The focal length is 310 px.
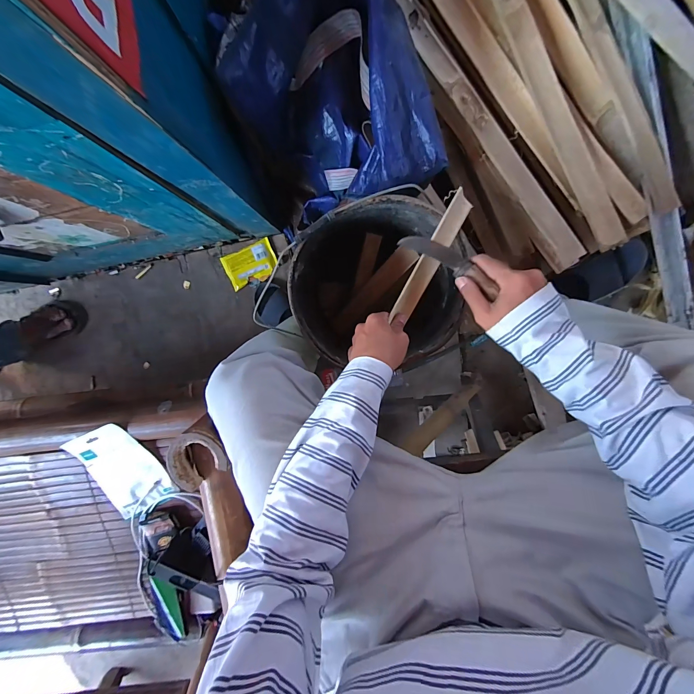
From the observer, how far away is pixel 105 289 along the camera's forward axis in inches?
35.04

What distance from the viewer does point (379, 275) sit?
2.291 ft

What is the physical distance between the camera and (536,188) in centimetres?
58.2

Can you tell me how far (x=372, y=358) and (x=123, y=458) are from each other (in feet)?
1.782

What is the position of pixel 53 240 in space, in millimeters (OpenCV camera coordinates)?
(-601, -219, 633)

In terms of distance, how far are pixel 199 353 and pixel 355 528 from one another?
28.32 inches

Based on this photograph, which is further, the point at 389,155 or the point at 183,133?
the point at 389,155

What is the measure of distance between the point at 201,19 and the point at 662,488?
0.888 meters

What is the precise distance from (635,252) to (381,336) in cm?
60.9

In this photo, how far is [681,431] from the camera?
0.953ft

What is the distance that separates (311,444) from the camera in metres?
0.364

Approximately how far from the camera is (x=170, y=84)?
36.9 centimetres

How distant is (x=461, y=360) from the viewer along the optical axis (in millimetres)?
887

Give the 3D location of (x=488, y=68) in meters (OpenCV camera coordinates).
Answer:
(0.262, -0.518, 0.575)

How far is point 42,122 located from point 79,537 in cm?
75.5

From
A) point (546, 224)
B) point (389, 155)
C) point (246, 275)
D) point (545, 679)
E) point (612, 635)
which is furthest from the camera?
point (246, 275)

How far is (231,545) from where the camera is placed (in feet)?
1.465

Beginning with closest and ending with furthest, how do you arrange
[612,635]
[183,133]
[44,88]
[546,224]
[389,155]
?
1. [44,88]
2. [612,635]
3. [183,133]
4. [389,155]
5. [546,224]

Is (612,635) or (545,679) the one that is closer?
(545,679)

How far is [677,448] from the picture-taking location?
0.288 metres

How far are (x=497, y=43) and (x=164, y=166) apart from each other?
61.9 centimetres

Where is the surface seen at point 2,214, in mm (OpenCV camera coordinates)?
(-553, -214, 497)

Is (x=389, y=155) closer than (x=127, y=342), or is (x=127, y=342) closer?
(x=389, y=155)
